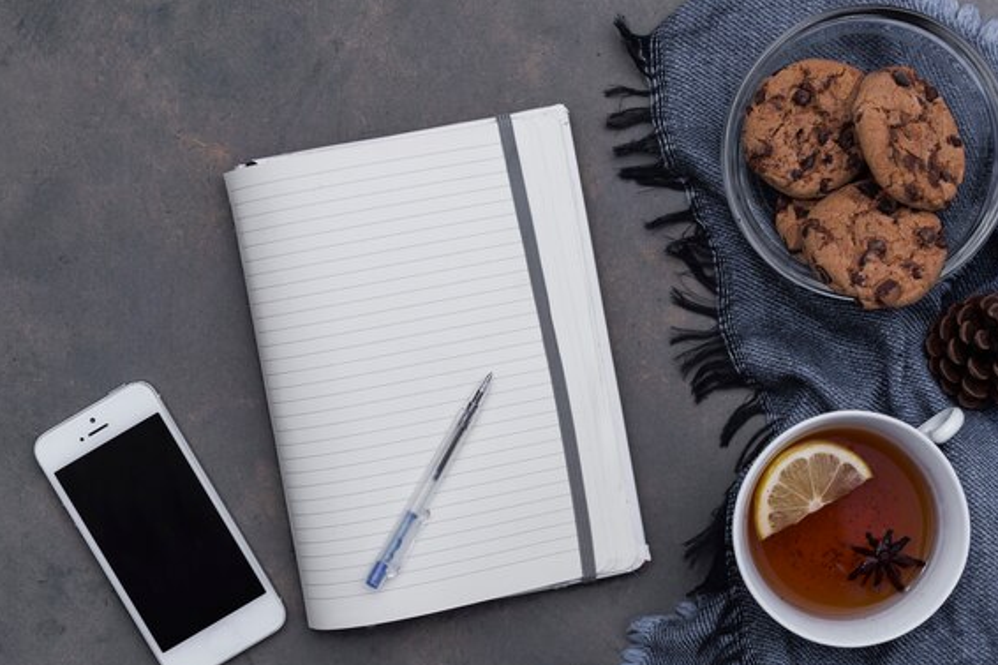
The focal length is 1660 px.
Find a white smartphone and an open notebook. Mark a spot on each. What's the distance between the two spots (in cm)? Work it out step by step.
White smartphone: pixel (161, 531), depth ≈ 72.8 cm
Open notebook: pixel (420, 346), depth ≈ 71.9 cm
Gap across the image ≈ 14.0 cm
Depth gap = 72.8 - 71.9 = 0.9 cm
Distance = √(gap across the image² + depth gap²) = √(14.0² + 0.9²) = 14.0 cm
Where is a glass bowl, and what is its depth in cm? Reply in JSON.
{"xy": [871, 53], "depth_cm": 72.9}
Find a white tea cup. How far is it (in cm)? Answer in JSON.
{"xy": [938, 558], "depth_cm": 68.7}
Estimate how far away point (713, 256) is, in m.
0.73
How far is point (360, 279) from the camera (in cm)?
71.6
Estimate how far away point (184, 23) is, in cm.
73.3
